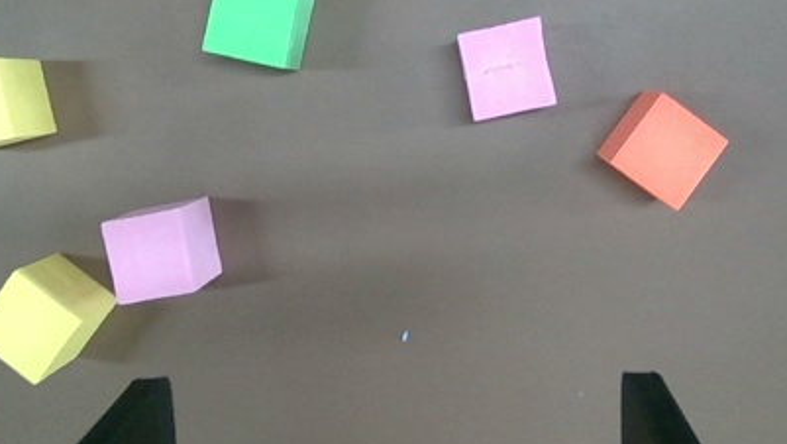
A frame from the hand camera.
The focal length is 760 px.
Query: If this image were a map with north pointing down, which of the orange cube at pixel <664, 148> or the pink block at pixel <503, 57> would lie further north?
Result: The orange cube
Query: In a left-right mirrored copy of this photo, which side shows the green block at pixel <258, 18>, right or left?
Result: Right
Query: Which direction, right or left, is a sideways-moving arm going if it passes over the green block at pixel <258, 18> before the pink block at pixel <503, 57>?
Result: Right
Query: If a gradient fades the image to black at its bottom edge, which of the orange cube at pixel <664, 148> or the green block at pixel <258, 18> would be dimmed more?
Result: The orange cube
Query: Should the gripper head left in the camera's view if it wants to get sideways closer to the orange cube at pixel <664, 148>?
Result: No
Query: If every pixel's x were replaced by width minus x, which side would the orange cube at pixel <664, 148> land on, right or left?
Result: Left
